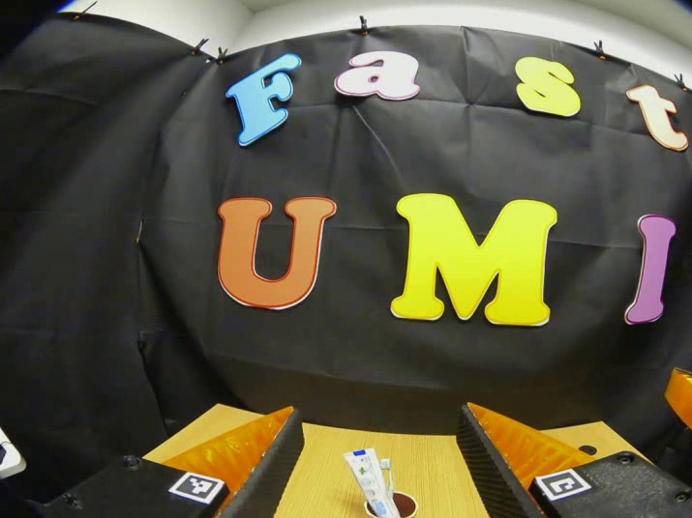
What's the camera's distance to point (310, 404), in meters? 0.636 m
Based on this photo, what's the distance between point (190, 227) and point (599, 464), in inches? 32.7 in
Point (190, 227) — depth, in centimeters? 71.3 cm
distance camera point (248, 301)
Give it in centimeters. 68.9 cm
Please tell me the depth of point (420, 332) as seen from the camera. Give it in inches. 23.8 in
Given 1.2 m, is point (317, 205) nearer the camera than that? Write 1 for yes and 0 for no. 1
